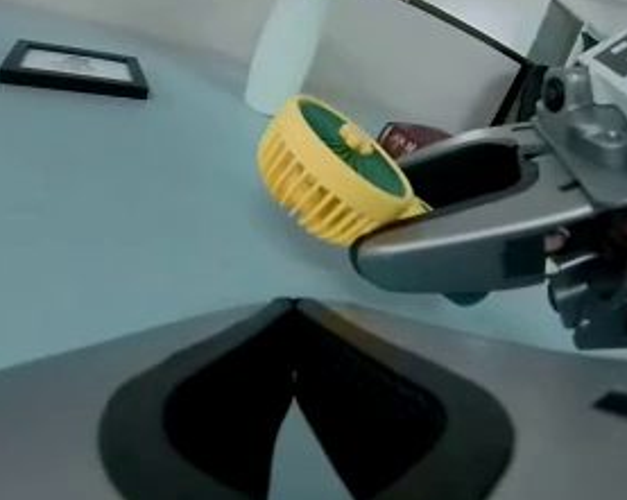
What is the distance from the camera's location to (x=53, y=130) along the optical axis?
0.21 m

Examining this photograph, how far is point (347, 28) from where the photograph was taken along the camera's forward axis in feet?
1.91

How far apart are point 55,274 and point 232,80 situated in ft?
1.41

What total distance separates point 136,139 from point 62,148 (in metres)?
0.07

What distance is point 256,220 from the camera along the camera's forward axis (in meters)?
0.24

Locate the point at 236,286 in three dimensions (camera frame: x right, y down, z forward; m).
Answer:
(-0.042, 0.021, 0.193)

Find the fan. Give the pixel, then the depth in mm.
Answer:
(329, 166), 130 mm

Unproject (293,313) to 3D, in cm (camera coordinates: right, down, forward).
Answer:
(-0.6, 2.0, 11.2)

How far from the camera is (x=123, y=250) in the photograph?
6.85 inches

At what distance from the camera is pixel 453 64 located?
0.70 meters

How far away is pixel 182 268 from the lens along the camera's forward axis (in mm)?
185

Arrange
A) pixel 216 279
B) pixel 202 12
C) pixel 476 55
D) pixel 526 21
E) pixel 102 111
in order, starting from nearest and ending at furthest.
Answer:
pixel 216 279
pixel 102 111
pixel 202 12
pixel 476 55
pixel 526 21

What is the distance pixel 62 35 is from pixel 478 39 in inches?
34.37

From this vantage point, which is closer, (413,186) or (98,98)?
(413,186)

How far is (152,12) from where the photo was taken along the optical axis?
1.555 ft

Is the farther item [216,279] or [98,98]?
[98,98]

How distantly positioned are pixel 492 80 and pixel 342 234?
34.26 inches

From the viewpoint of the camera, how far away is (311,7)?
33.0cm
